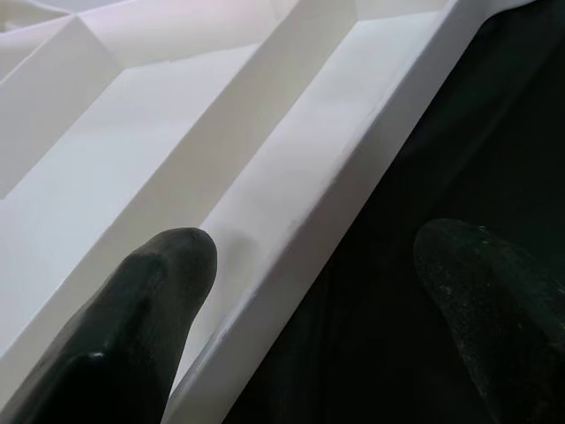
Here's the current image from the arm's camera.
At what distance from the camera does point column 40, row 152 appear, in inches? approximately 9.5 in
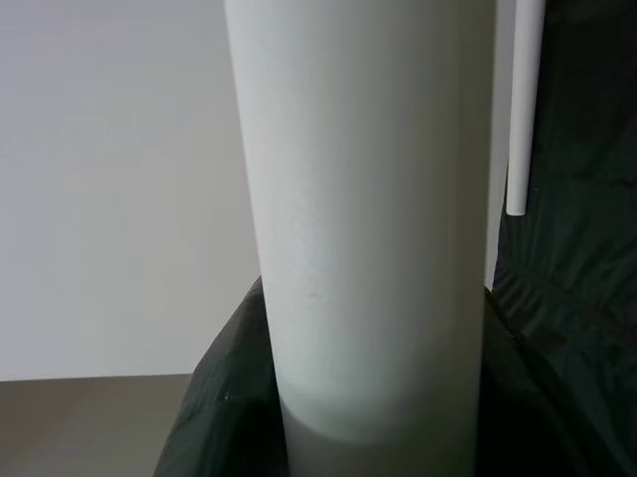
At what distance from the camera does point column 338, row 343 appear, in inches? approximately 2.3 in
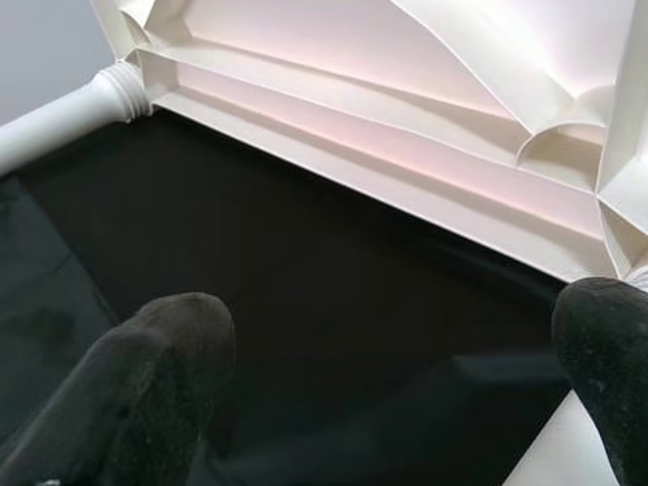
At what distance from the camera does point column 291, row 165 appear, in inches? approximately 18.3 in
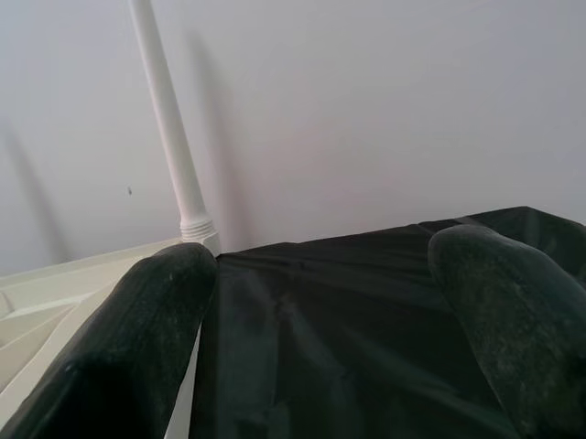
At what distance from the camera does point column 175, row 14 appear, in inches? approximately 20.0 in
